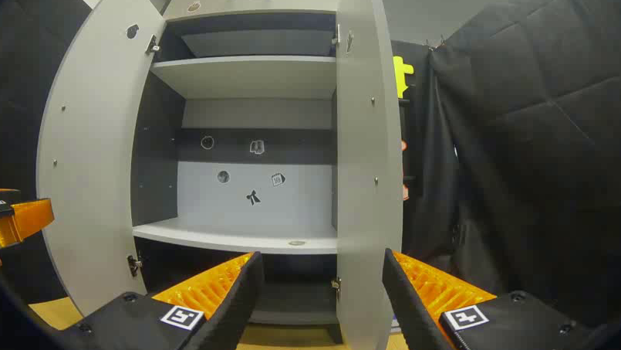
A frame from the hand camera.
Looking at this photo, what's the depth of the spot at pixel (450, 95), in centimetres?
98 centimetres
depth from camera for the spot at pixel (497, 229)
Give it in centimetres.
76 centimetres
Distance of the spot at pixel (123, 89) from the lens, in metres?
0.38 metres
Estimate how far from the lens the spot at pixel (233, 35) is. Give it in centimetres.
56 centimetres
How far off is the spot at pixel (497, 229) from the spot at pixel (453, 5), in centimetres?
129 centimetres
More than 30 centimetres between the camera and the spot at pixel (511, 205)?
yep
